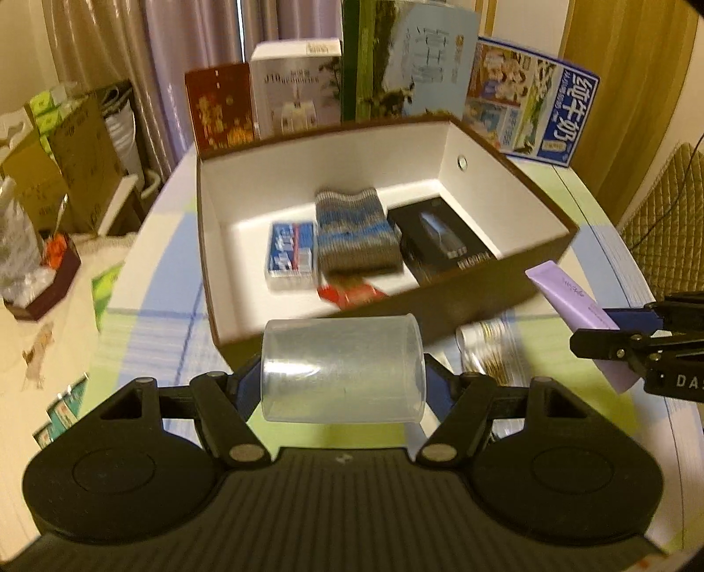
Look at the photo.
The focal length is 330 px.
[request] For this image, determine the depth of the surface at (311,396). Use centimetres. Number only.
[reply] 12.3
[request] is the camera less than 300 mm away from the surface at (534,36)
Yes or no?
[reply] No
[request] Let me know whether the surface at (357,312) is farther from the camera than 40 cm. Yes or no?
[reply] No
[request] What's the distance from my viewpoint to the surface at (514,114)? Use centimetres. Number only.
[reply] 49.3
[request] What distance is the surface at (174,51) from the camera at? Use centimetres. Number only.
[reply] 100.4
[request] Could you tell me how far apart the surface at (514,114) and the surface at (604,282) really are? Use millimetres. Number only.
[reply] 342
